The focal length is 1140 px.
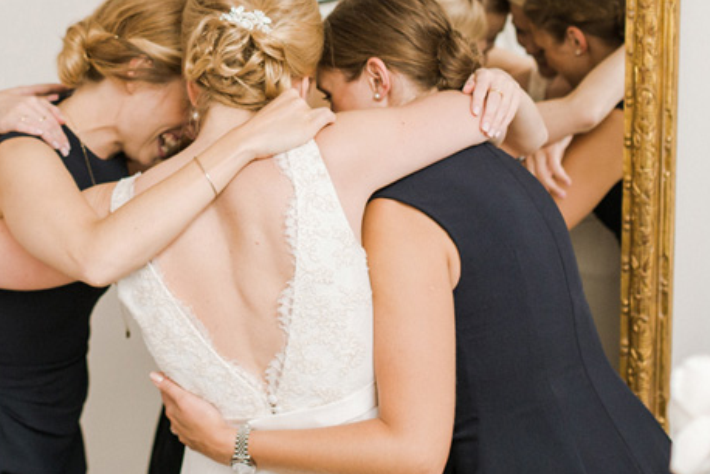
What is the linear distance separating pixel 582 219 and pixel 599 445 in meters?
0.62

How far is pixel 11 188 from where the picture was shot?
1.74 m

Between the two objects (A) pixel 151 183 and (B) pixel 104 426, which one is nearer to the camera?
(A) pixel 151 183

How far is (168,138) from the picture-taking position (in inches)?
78.0

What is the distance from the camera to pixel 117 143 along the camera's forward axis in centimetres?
196

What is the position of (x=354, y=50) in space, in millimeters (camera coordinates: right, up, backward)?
(-1, 274, -1663)

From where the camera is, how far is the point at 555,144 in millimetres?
2143

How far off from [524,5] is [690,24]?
0.30m

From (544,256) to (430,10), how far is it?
395 mm

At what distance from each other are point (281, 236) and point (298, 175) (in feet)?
0.27

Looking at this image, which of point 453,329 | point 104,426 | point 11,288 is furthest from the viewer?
point 104,426

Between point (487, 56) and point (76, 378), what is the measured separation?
97 cm

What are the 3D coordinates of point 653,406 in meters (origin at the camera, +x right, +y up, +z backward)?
(0.56, -0.32, -2.18)

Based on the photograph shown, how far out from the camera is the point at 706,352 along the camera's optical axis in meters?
2.17

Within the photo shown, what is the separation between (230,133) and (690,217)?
100 centimetres

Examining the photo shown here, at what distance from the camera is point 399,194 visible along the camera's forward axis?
5.11ft

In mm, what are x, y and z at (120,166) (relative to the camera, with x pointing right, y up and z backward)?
(-411, 123, -1983)

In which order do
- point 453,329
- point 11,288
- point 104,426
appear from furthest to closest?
1. point 104,426
2. point 11,288
3. point 453,329

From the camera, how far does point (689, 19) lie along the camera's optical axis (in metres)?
2.05

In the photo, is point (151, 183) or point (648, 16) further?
point (648, 16)

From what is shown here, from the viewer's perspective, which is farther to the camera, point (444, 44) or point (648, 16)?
point (648, 16)

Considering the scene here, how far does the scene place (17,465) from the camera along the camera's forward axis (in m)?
2.02

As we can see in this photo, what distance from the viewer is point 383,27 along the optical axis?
1.65m
